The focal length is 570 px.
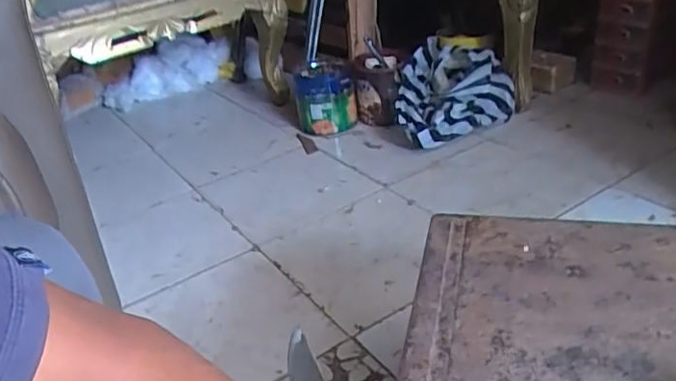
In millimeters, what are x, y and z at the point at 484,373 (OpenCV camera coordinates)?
(112, 140, 439)

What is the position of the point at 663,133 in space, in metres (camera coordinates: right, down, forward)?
(0.709, -0.125, 1.247)

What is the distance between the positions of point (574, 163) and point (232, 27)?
0.94 metres

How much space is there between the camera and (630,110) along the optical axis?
1401mm

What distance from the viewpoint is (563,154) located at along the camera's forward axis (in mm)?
1212

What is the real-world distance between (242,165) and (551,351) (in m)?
0.95

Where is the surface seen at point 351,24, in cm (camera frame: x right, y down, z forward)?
(3.2, -40.2, 137.7)

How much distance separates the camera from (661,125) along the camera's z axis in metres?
1.27

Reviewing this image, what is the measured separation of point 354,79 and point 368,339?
2.369 feet

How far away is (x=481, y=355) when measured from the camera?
0.46 meters

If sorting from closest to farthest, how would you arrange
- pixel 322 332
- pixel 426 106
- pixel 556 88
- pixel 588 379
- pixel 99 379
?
pixel 99 379 → pixel 588 379 → pixel 322 332 → pixel 426 106 → pixel 556 88

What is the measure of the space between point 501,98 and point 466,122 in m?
0.12

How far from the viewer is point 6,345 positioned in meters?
0.24

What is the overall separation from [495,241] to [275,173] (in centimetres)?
73.5

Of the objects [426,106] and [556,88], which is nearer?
[426,106]

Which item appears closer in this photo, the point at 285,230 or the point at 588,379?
the point at 588,379

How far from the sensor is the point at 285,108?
1.56m

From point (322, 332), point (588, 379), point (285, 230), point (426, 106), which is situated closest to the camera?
point (588, 379)

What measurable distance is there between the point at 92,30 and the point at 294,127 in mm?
519

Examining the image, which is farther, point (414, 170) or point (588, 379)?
point (414, 170)

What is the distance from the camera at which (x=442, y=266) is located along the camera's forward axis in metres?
0.54

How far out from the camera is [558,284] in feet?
1.67

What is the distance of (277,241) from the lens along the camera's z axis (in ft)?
3.31
